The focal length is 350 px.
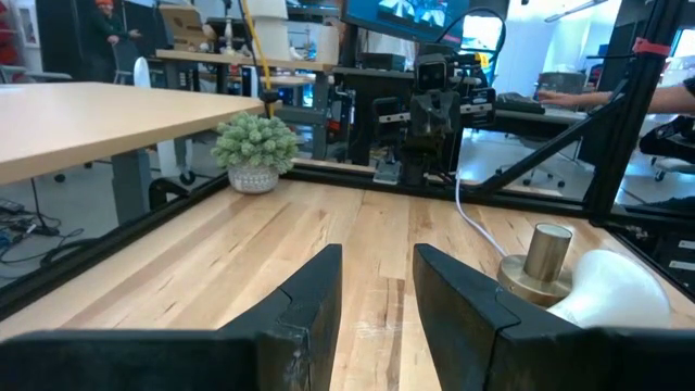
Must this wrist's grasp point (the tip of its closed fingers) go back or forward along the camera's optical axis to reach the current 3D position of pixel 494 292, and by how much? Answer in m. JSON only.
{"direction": "back", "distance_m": 0.037}

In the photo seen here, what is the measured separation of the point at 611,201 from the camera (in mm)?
658

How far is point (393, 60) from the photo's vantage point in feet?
3.94

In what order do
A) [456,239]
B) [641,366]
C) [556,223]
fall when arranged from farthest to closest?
1. [556,223]
2. [456,239]
3. [641,366]

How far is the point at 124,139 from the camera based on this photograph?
1.866ft

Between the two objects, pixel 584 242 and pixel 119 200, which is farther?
pixel 119 200

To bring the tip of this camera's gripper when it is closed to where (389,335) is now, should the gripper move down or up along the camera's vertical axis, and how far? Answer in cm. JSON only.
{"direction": "down", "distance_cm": 11.4}

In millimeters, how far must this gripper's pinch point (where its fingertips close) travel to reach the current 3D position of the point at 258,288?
320

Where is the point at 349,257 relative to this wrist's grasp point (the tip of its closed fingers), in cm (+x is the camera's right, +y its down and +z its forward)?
(-1.2, 6.0, 36.6)

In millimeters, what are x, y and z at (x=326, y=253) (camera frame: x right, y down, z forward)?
(-6, 15, 94)

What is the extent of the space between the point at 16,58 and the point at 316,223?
442.9 centimetres

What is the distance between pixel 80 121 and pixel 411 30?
865 millimetres

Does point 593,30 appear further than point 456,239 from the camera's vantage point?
Yes

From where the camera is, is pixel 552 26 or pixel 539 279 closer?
pixel 539 279

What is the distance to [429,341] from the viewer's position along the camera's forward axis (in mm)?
93

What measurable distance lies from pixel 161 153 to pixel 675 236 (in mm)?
3366

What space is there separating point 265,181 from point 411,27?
0.70 m

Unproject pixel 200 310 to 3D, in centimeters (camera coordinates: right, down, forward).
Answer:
(-15.2, 11.2, 35.4)

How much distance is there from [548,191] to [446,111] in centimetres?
42.2

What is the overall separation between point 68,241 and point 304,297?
96.54 inches

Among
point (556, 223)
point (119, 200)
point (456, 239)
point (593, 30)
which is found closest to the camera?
point (456, 239)

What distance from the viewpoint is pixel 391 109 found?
55.1 centimetres

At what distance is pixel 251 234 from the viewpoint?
51.8 cm

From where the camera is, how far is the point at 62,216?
2.23 metres

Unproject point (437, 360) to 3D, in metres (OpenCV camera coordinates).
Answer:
(0.022, 0.041, 0.088)

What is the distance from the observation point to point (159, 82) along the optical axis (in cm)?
303.5

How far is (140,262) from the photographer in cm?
42.6
